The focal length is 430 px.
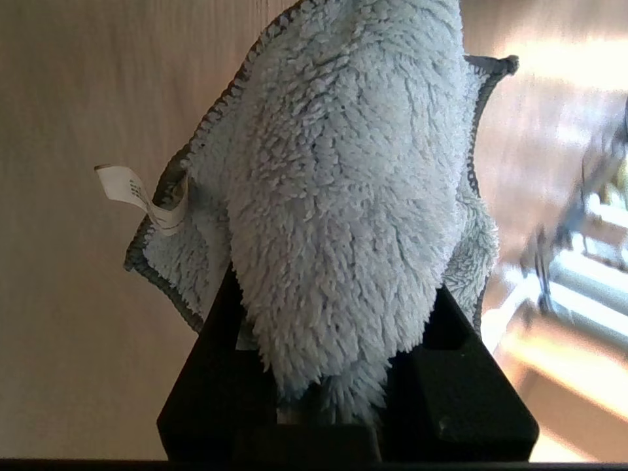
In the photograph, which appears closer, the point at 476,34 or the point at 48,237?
the point at 48,237

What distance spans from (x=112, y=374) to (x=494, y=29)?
54.1 cm

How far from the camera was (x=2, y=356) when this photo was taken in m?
0.199

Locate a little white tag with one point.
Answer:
[136, 193]

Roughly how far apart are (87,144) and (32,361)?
0.390ft

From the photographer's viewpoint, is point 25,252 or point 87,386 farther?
point 87,386

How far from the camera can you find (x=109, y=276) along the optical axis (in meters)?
0.230

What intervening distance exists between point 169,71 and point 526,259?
1.016 meters

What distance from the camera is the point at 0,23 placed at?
14.5cm

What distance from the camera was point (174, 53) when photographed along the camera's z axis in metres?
0.204

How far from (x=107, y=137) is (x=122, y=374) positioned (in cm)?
15.7

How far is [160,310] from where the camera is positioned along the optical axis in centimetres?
27.2

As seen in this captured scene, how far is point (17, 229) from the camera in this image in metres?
0.181

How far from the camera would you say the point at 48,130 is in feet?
0.563

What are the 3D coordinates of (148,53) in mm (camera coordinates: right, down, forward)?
(-77, -84, 193)

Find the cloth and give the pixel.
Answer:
(339, 195)

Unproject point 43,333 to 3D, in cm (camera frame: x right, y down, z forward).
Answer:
(-14.1, 5.1, 21.2)

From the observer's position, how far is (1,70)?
0.150 meters

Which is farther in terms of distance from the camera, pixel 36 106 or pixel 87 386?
pixel 87 386
